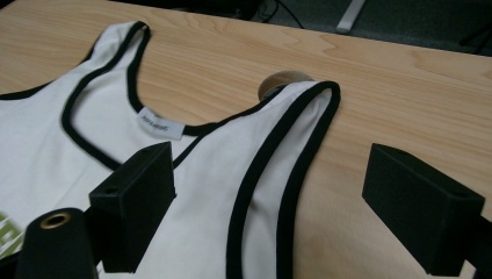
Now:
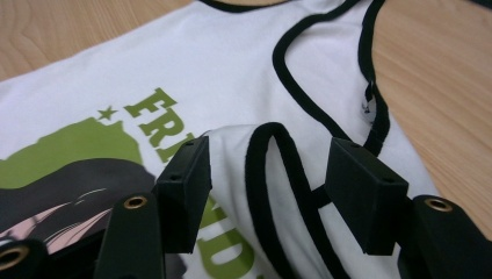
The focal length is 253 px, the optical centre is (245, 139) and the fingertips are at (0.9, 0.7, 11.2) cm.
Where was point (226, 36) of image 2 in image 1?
[23, 119]
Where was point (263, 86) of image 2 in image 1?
[54, 148]
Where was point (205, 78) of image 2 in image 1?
[9, 161]
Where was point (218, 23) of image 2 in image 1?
[15, 111]
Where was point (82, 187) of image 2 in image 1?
out of view
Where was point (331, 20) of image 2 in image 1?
[108, 70]
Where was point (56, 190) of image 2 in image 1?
out of view
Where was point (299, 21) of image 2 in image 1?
[78, 83]
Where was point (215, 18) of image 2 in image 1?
[11, 108]
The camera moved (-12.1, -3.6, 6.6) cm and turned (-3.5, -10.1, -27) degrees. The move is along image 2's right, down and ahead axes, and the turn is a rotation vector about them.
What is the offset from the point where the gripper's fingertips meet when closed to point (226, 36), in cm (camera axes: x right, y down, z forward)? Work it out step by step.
In image 1: (23, 119)
Lens distortion: small
With the camera's turn undone = (23, 119) rotated by (3.5, 10.1, 27) degrees = (120, 28)
Parallax in x = 120 - 226 = -106 px
Pixels from centre = 120 - 245 = -125 px
Depth = (focal length · move right - pixels from centre · move ahead) / parallax = (253 · (-12.1) - (-125) · 6.6) / (-106) = (-3061.3 - (-825)) / (-106) = -2236.3 / (-106) = 21.1 cm
Right of the camera = (x - centre x) · depth / focal length = (226 - 245) · 21.1 / 253 = -1.6 cm
Down from the camera = (y - centre y) · depth / focal length = (36 - 139) · 21.1 / 253 = -8.6 cm
From the fingertips = (right, down, depth) - fingertips = (-1.6, -8.6, 21.1) - (0.9, 0.7, 11.2) = (-2.5, -9.3, 9.9) cm
Would the fingertips close on that exact spot? no
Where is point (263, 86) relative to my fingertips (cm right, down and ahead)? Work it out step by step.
In image 1: (54, 148)
Lens distortion: small
With the camera's turn undone = (54, 148) rotated by (3.5, 10.1, 27) degrees = (132, 63)
Parallax in x = 132 - 263 = -131 px
Pixels from centre = 132 - 245 = -113 px
Depth = (focal length · move right - pixels from centre · move ahead) / parallax = (253 · (-12.1) - (-113) · 6.6) / (-131) = (-3061.3 - (-745.8)) / (-131) = -2315.5 / (-131) = 17.7 cm
Right of the camera = (x - centre x) · depth / focal length = (263 - 245) · 17.7 / 253 = 1.3 cm
Down from the camera = (y - centre y) · depth / focal length = (86 - 139) · 17.7 / 253 = -3.7 cm
From the fingertips = (right, down, depth) - fingertips = (1.3, -3.7, 17.7) - (0.9, 0.7, 11.2) = (0.4, -4.4, 6.5) cm
Would the fingertips close on that exact spot? no
